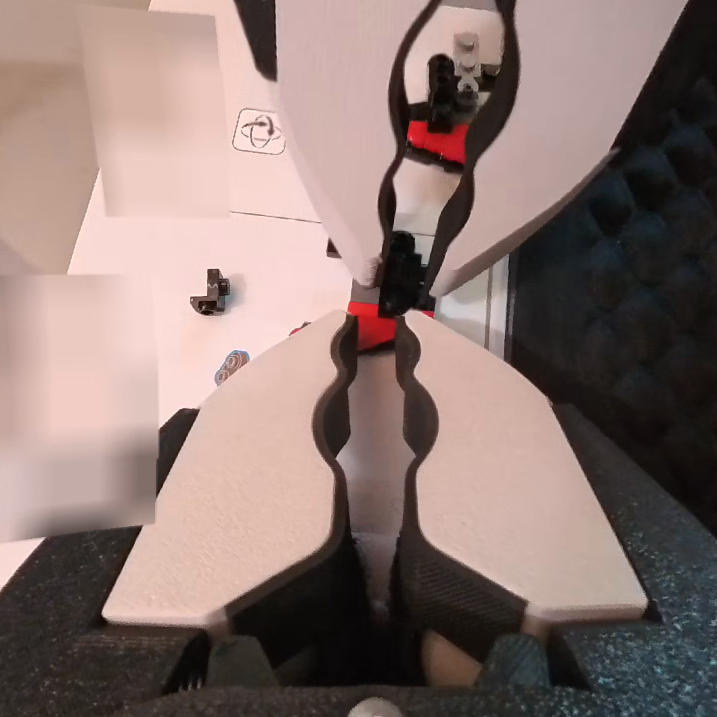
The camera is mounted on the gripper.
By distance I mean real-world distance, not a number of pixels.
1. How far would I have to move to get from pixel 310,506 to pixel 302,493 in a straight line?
Roughly 0.3cm in a straight line.
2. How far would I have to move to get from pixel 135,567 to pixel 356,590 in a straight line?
Roughly 7.4cm in a straight line.
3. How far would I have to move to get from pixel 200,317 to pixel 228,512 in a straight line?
Roughly 8.9cm in a straight line.
